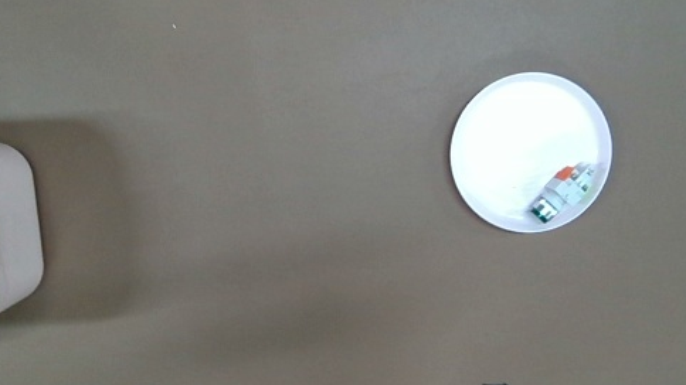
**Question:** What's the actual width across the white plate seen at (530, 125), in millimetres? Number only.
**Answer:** 185

